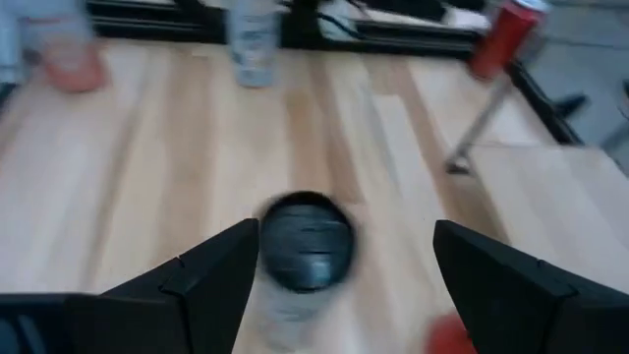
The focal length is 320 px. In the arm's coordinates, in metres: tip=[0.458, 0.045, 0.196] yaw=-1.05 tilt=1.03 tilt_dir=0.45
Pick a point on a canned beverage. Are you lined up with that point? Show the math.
Canned beverage: pixel (307, 229)
Spot straight below the gripper: (328, 281)
Error right in the image: about -0.011 m
Error up in the image: about 0.025 m
Image right, in the arm's axes = (cos(yaw), sin(yaw)) = (cos(-1.05), sin(-1.05)) = (0.498, -0.867)
Image up, in the arm's axes = (-sin(yaw), cos(yaw)) = (0.867, 0.498)
Move = error right * image right + error up * image up = -0.011 * (0.498, -0.867) + 0.025 * (0.867, 0.498) = (0.016, 0.022) m
New position = tip + move = (0.458, 0.045) + (0.016, 0.022) = (0.474, 0.067) m
Distance to move = sqrt(0.016^2 + 0.022^2) = 0.027 m
Lined up (within 0.02 m)? 0.027 >= 0.02, so no
